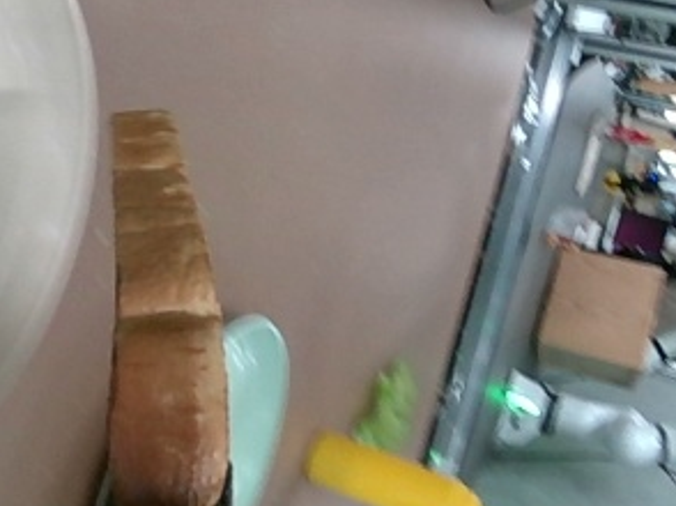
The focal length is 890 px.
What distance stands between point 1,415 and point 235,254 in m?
0.220

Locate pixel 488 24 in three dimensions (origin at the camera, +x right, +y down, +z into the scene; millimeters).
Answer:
(184, -284, 1113)

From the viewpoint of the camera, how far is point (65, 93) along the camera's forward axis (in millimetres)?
315

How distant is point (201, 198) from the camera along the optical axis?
0.486 meters

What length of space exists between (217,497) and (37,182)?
21.0 centimetres

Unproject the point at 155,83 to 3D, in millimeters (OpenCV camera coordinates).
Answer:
(-85, -79, 405)

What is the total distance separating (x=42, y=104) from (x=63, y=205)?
4.5 centimetres

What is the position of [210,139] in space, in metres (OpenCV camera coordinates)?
(-0.070, -0.062, 0.477)

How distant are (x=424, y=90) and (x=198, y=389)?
0.796m

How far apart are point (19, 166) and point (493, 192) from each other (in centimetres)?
125.0

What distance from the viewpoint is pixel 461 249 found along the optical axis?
4.450ft

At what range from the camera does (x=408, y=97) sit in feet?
2.757

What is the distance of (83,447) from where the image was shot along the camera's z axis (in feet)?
1.429

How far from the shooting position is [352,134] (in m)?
0.717

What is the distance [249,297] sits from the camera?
0.599m

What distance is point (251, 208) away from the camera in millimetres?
559

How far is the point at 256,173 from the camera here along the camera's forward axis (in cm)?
55.3
